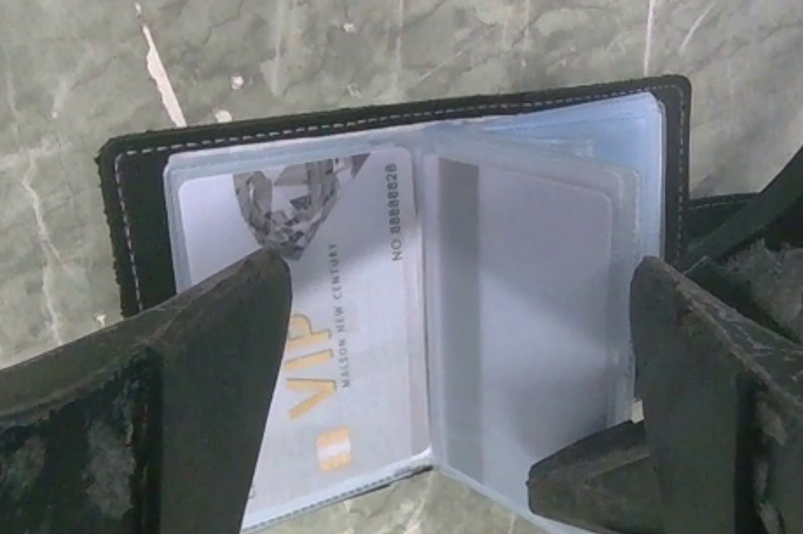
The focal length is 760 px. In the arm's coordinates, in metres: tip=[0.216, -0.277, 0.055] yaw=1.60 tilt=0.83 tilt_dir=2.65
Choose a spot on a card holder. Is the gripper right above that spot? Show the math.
Card holder: at (461, 217)
Going straight down, the gripper lands at: (386, 222)
Offset right in the image ≈ 0.014 m
Offset up in the image ≈ 0.003 m
Image right, in the arm's axes = (cos(yaw), sin(yaw)) = (cos(1.60), sin(1.60)) = (-0.029, 1.000)
Image up, in the arm's axes = (-sin(yaw), cos(yaw)) = (-1.000, -0.029)
Move = offset right × image right + offset up × image up = 0.014 × (-0.029, 1.000) + 0.003 × (-1.000, -0.029) = (-0.003, 0.014) m
Goal = tip + move = (0.216, -0.277) + (-0.003, 0.014) = (0.213, -0.263) m
Distance to move = √((-0.003)² + 0.014²) = 0.014 m
Lined up (within 0.02 m)? 0.014 < 0.02, so yes
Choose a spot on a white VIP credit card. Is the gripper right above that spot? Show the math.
White VIP credit card: at (323, 208)
Going straight down, the gripper lands at: (386, 222)
Offset right in the image ≈ -0.016 m
Offset up in the image ≈ 0.005 m
Image right, in the arm's axes = (cos(yaw), sin(yaw)) = (cos(1.60), sin(1.60)) = (-0.029, 1.000)
Image up, in the arm's axes = (-sin(yaw), cos(yaw)) = (-1.000, -0.029)
Move = offset right × image right + offset up × image up = -0.016 × (-0.029, 1.000) + 0.005 × (-1.000, -0.029) = (-0.005, -0.016) m
Goal = tip + move = (0.216, -0.277) + (-0.005, -0.016) = (0.211, -0.293) m
Distance to move = √((-0.005)² + (-0.016)²) = 0.017 m
Lined up (within 0.02 m)? 0.017 < 0.02, so yes
